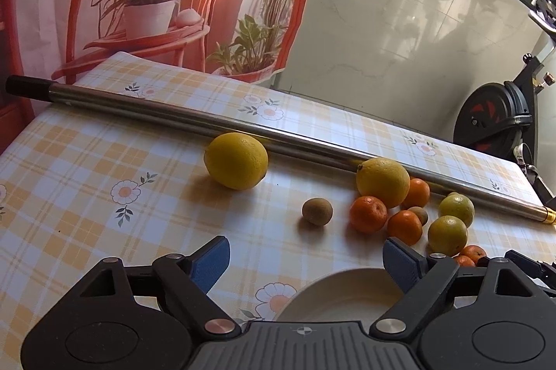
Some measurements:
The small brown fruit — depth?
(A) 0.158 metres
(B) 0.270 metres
B
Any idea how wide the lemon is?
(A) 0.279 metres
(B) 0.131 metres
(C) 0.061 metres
C
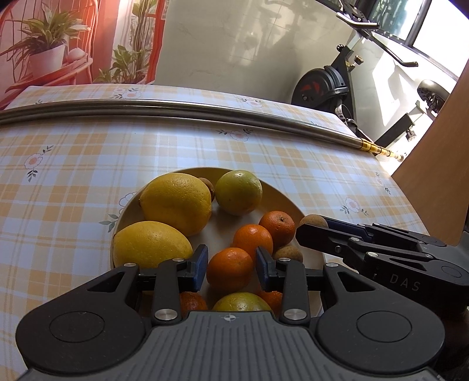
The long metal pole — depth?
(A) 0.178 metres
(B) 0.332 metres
B
